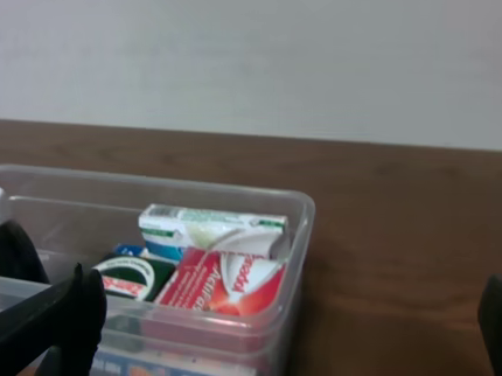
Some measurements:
Question: How big is the sideways gap from the hand to the container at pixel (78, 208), and which way (cm)?
Answer: Left by 20.0 centimeters.

Question: I need the distance from the fingertips to the red-and-white packet. [cm]
Answer: 17.2 centimeters.

Question: what is distance of the container to the camera
[cm]
Answer: 35.0 centimeters.

